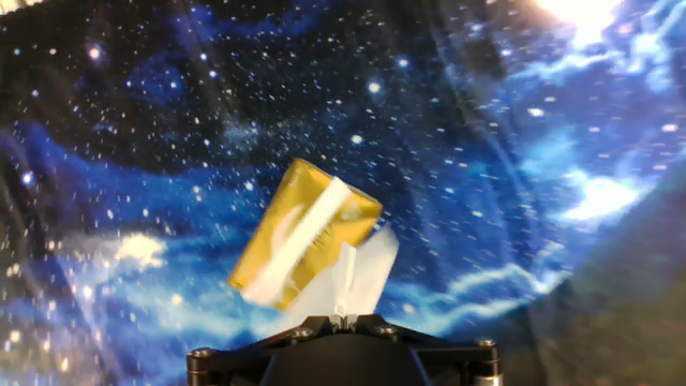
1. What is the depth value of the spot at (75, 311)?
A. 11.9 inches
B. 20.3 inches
B
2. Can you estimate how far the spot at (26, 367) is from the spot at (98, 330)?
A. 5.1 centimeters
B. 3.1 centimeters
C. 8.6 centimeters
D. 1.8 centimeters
C
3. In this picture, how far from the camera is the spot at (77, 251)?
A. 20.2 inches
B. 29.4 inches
A
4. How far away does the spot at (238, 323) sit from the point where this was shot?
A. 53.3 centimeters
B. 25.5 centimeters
A
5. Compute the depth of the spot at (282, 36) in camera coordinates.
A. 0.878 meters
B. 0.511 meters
B
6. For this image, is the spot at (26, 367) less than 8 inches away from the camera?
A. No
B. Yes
A
